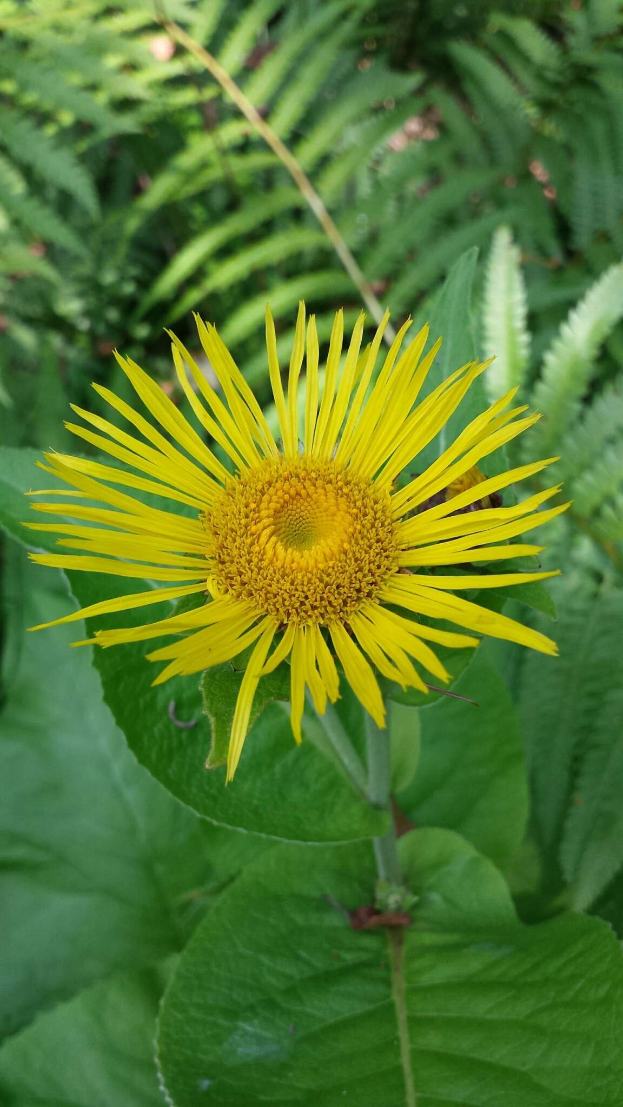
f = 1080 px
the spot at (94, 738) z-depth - 28.5 cm
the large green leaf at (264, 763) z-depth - 19.9 cm
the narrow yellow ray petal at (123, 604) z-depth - 16.3 cm
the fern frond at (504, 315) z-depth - 27.5 cm
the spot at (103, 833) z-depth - 27.7 cm
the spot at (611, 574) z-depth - 26.6 cm
